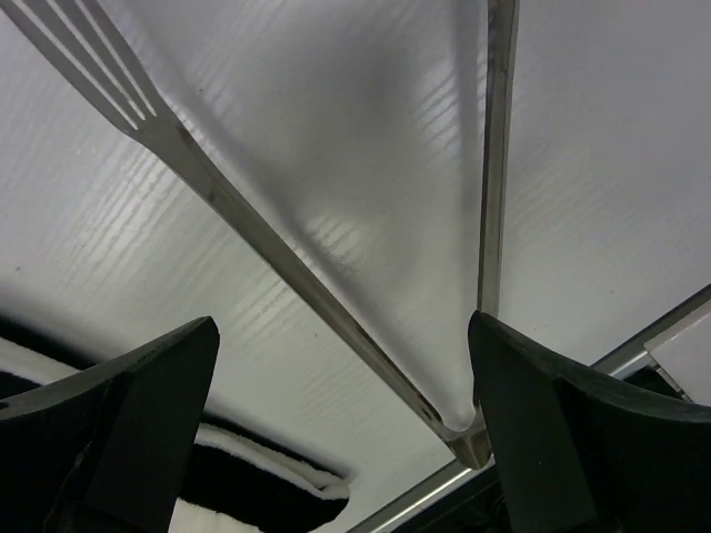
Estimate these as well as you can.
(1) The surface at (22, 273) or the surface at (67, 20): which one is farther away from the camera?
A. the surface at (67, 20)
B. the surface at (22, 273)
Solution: B.
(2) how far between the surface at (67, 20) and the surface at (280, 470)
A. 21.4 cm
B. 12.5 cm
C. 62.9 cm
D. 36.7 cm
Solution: A.
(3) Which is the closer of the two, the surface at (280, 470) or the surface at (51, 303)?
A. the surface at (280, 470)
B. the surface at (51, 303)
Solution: B.
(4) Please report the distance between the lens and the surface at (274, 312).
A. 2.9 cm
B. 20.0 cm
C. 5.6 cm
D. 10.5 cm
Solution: B.
